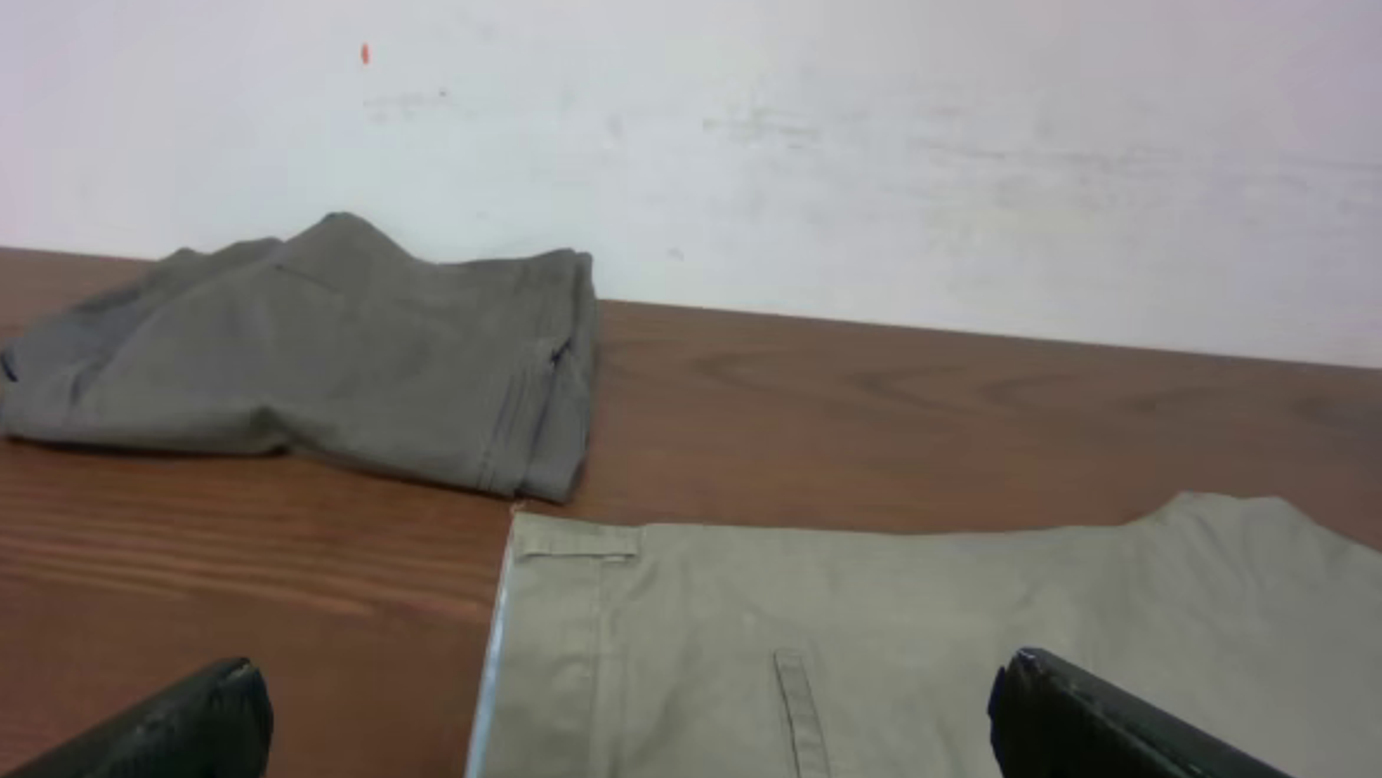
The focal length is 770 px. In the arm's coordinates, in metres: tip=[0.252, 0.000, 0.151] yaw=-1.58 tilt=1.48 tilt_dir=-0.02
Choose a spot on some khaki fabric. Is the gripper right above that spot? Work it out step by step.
Khaki fabric: pixel (739, 670)
Where the gripper would land: below the picture
Offset right in the picture ~ 0.061 m
Offset up in the picture ~ 0.147 m
Picture right, in the arm's axes = (cos(yaw), sin(yaw)) = (cos(-1.58), sin(-1.58)) = (-0.009, -1.000)
Picture up, in the arm's axes = (-sin(yaw), cos(yaw)) = (1.000, -0.009)
Move = offset right * picture right + offset up * picture up = 0.061 * (-0.009, -1.000) + 0.147 * (1.000, -0.009) = (0.146, -0.062) m
Target = tip + move = (0.252, 0.000) + (0.146, -0.062) = (0.398, -0.062) m
Distance to move = sqrt(0.146**2 + (-0.062)**2) = 0.159 m
Lined up (within 0.02 m)? 0.159 >= 0.02, so no
